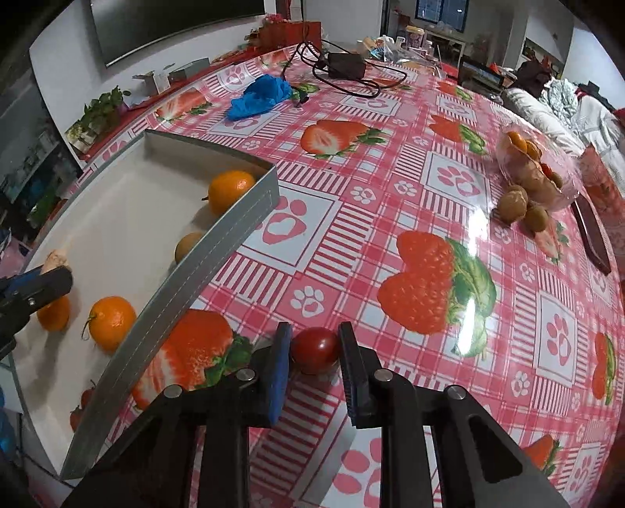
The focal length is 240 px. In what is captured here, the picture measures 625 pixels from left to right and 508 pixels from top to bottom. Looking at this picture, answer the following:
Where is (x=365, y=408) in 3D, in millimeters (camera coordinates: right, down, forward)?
(16, 45, 66)

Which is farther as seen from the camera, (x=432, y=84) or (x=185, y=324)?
(x=432, y=84)

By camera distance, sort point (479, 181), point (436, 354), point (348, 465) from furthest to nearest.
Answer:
1. point (479, 181)
2. point (436, 354)
3. point (348, 465)

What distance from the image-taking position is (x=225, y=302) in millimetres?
135

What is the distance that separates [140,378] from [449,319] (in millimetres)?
194

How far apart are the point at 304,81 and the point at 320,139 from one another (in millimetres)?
219

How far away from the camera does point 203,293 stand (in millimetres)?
138

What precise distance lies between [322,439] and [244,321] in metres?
0.076

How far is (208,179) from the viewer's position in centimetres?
18.0

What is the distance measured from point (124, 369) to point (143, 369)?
1.8 cm

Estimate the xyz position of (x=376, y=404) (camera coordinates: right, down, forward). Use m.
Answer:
(0.020, 0.045, 0.068)

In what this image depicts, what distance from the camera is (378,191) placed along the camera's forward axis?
177 mm

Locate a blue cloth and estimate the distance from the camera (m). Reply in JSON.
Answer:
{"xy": [260, 96], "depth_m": 0.261}

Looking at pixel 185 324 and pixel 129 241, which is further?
pixel 129 241

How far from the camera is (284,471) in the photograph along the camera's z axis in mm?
88

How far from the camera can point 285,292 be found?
0.137 meters

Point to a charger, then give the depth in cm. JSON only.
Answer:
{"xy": [346, 67], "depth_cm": 30.8}

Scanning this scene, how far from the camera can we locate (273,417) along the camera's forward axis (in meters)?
0.064

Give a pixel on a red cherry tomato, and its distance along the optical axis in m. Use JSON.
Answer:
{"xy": [315, 350], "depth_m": 0.104}

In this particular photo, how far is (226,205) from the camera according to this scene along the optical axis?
0.141 meters

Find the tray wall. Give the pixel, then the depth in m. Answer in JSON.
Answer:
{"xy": [211, 266], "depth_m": 0.136}

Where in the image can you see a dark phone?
(592, 235)
